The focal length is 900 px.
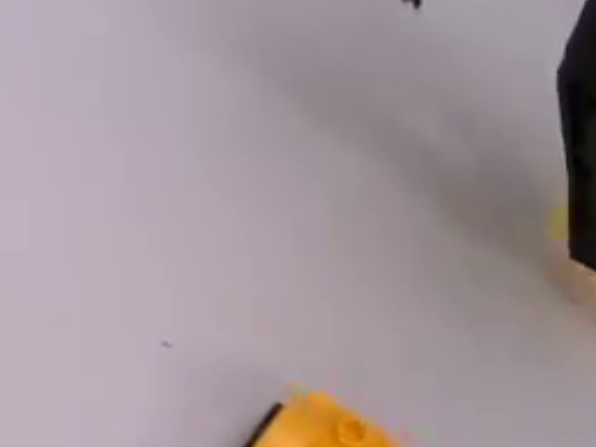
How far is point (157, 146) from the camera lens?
1.067ft

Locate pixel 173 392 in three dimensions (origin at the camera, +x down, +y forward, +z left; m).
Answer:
(0.052, 0.272, 0.038)

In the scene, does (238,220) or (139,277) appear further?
(238,220)

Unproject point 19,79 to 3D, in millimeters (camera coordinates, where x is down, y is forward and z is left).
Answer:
(-53, 327, 103)

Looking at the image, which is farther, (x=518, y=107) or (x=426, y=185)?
(x=518, y=107)

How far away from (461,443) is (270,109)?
143mm

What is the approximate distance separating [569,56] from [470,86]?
0.492ft

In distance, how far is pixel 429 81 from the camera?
38.0cm

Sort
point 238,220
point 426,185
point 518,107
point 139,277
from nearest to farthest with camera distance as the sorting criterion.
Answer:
point 139,277
point 238,220
point 426,185
point 518,107

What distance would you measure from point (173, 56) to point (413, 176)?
10.3 cm

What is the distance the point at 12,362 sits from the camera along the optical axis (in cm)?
26.3

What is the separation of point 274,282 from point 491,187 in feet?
0.331

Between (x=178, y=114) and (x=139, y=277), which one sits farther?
(x=178, y=114)

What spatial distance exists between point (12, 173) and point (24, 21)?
0.241 ft

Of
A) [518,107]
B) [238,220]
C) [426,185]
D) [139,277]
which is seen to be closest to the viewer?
[139,277]

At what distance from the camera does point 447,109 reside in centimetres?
37.4

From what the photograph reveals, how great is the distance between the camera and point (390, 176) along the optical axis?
34.5cm

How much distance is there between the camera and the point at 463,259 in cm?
33.2

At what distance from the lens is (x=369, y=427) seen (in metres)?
0.258

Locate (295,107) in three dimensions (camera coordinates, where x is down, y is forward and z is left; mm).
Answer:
(-44, 354, 2)

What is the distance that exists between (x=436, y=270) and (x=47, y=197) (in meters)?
0.138

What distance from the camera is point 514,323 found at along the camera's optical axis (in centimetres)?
32.1

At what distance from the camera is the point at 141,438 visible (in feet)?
0.854
